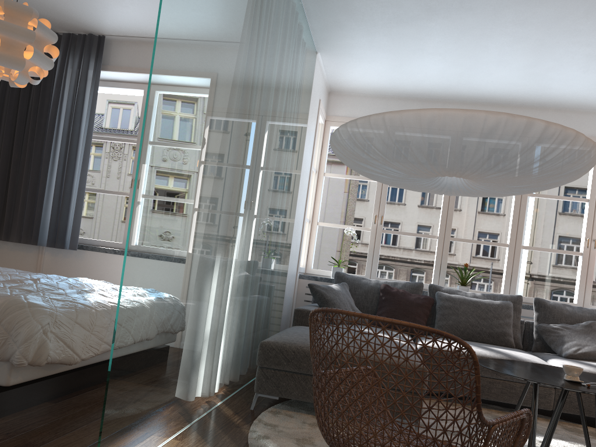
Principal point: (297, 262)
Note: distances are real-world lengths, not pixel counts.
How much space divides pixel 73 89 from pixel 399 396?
4064 mm

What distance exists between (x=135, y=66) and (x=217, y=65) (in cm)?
299

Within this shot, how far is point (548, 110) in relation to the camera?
5137 millimetres

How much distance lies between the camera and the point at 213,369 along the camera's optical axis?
282cm

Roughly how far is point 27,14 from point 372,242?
354 centimetres

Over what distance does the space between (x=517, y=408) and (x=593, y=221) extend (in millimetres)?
3127

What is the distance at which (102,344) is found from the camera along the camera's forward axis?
2.77 m

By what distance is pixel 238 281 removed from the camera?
307 cm

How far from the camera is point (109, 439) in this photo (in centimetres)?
177

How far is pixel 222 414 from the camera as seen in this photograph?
111 inches

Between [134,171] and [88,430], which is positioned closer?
[88,430]

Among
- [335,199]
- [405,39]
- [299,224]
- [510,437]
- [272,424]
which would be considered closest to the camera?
[510,437]

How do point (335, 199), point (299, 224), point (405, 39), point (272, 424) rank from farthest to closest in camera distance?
point (335, 199)
point (299, 224)
point (405, 39)
point (272, 424)

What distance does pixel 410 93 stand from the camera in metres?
5.26

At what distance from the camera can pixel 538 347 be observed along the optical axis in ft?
14.3

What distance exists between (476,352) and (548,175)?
1578 mm

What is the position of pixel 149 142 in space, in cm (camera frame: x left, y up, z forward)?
(51, 41, 178)

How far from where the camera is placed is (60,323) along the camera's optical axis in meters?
2.42

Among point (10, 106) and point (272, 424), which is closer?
point (272, 424)

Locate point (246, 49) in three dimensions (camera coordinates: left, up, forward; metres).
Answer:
(0.27, 1.11, 2.67)

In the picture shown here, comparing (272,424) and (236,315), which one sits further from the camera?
(236,315)

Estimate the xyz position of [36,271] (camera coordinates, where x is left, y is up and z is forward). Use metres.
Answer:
(2.51, -0.09, 4.94)

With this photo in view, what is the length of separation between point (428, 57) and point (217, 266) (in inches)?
115
